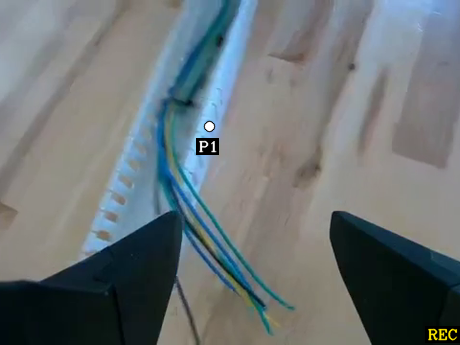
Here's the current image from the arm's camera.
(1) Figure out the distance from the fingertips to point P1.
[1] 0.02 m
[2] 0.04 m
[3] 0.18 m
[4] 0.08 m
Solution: [3]
